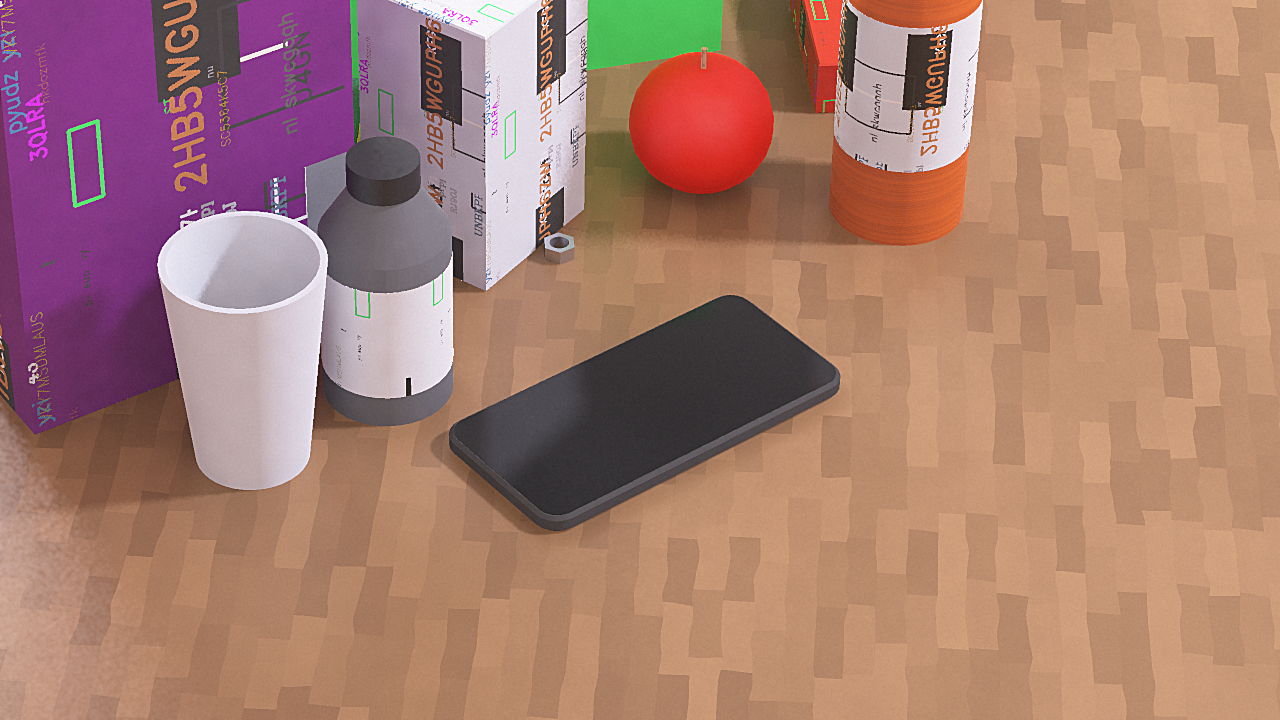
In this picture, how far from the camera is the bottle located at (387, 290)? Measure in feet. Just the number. 5.0
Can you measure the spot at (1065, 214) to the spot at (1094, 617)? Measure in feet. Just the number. 0.9
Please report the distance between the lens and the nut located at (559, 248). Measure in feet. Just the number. 5.4
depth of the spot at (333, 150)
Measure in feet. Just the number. 5.1
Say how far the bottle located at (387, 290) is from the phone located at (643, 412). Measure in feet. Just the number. 0.4
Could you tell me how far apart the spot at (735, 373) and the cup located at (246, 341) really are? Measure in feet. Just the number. 0.7
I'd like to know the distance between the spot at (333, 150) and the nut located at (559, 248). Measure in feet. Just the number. 0.4
